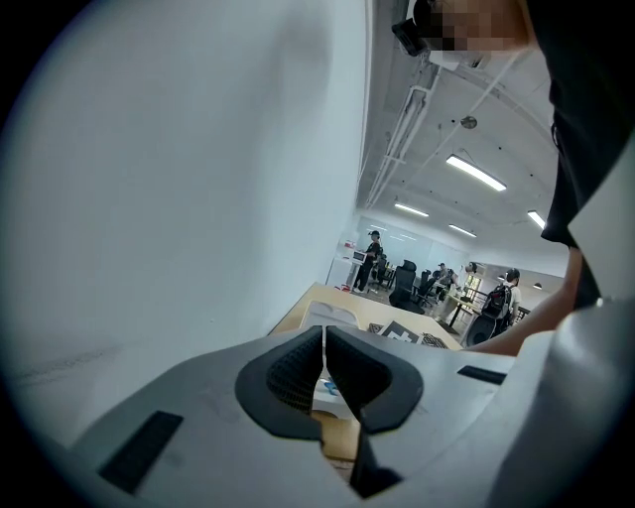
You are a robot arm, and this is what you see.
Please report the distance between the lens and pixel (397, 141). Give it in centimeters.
Roughly 163.0 cm.
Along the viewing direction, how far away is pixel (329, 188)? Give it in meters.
0.679 m from the camera.
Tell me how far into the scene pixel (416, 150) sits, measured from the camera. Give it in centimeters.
Its depth is about 256.3 cm.
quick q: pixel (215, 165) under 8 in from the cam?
Yes.
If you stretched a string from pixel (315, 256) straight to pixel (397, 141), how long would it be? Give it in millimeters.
My estimate is 2065 mm.
